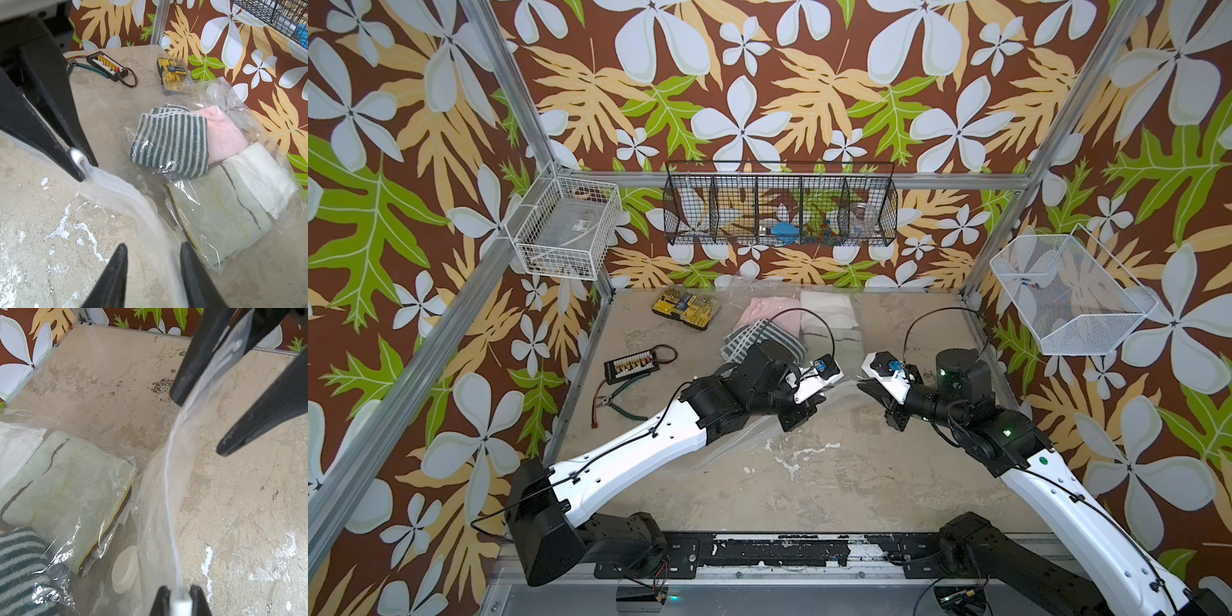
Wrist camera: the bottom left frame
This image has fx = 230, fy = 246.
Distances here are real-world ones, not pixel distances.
The spot at pixel x=29, y=560 and the spot at pixel x=122, y=374 are forty centimetres apart.
From the lens, the spot at pixel x=99, y=515 is about thirty-eight centimetres away.
The spot at pixel x=122, y=374 appears at a camera distance of fifty-five centimetres.
The spot at pixel x=29, y=560 has a depth from the camera of thirty-three centimetres.
